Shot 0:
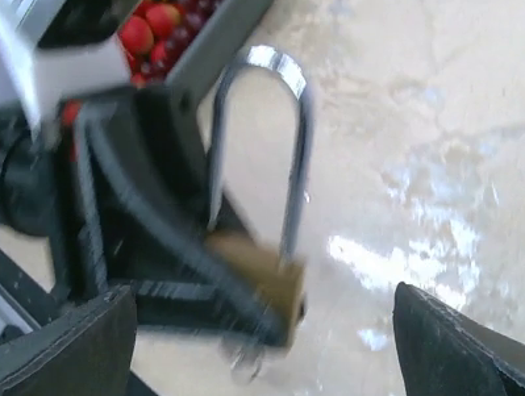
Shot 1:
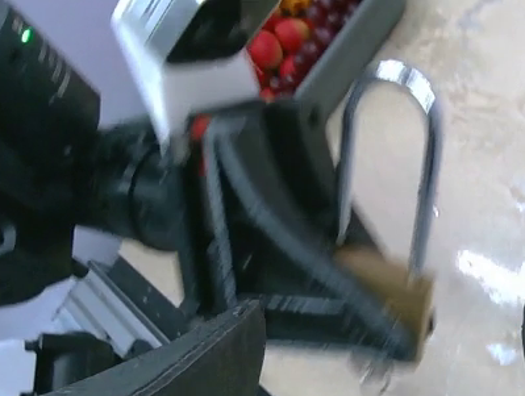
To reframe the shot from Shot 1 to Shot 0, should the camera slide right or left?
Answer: Right.
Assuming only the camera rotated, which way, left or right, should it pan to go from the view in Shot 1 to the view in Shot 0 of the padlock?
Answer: Right.
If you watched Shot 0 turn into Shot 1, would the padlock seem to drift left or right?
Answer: Right.
